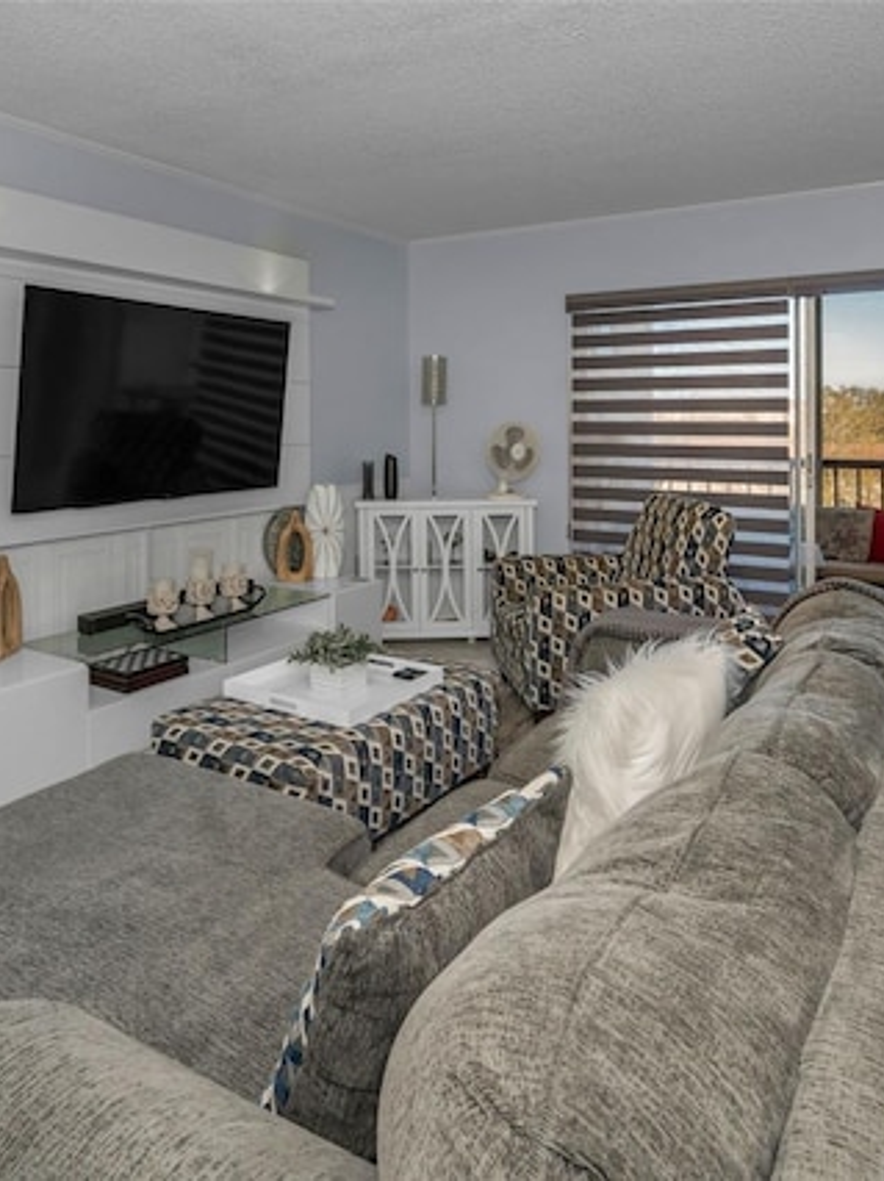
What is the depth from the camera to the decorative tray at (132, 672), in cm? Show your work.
Opposite edges: (89, 683), (185, 653)
Actual size across the view ≈ 37.1 cm
Size in the image = sqrt((185 - 89)^2 + (683 - 653)^2) = 101 px
Focal length ≈ 1010 px
Depth = focal length * actual size / size in the image = 1010 * 37.1 / 101 = 371.0 cm
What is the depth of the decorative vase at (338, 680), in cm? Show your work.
Opposite edges: (308, 682), (368, 682)
Actual size across the view ≈ 18.5 cm
Size in the image = 368 - 308 = 60 px
Depth = focal length * actual size / size in the image = 1010 * 18.5 / 60 = 311.4 cm
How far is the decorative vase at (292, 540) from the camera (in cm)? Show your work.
Opposite edges: (292, 508), (292, 583)
Actual size across the view ≈ 38.9 cm
Size in the image = 583 - 508 = 75 px
Depth = focal length * actual size / size in the image = 1010 * 38.9 / 75 = 523.9 cm
